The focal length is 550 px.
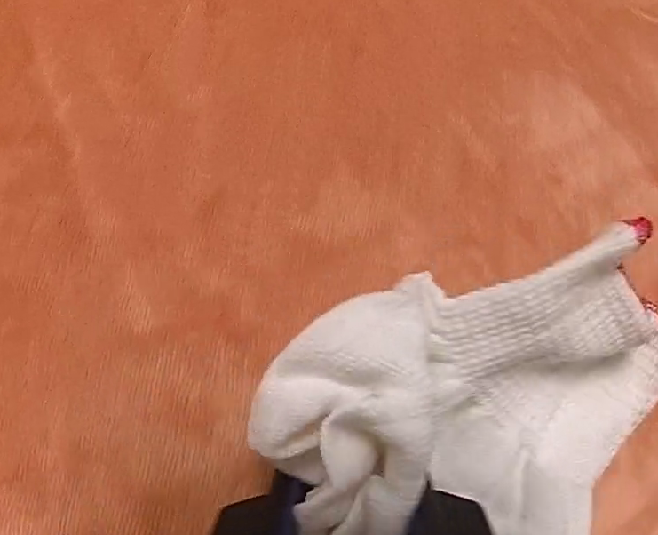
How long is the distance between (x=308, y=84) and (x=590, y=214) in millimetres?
96

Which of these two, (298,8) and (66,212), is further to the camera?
(298,8)

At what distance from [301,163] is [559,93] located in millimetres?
101

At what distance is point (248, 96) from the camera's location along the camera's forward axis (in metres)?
0.152

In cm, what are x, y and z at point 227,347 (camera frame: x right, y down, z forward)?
(-2.3, 1.8, 12.4)

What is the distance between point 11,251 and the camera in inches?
4.83

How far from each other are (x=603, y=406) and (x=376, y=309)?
59 millimetres

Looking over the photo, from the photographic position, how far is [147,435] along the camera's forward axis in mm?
113

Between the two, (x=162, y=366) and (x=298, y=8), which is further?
(x=298, y=8)

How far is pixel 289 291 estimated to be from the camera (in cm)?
13.2

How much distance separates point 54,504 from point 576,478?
11.8cm

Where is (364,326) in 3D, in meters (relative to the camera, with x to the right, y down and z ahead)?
(0.007, 0.011, 0.104)

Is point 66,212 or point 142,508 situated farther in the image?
point 66,212

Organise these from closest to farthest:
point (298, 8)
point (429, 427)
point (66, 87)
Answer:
1. point (429, 427)
2. point (66, 87)
3. point (298, 8)

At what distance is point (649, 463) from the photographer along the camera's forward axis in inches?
5.13

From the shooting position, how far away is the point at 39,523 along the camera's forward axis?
10.0 cm

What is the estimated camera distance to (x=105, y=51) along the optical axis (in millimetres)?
151

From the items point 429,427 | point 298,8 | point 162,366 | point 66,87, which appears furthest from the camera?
point 298,8

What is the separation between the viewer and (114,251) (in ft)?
0.420

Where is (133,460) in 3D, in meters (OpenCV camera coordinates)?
(-0.044, 0.042, 0.110)

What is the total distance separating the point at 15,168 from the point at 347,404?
0.109m

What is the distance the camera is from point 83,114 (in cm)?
14.1

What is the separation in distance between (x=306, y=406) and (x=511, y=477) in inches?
1.83
